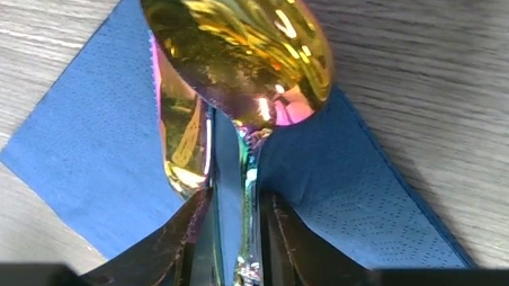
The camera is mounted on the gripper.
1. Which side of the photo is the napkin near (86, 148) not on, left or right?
right
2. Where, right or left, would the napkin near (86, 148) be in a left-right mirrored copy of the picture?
right
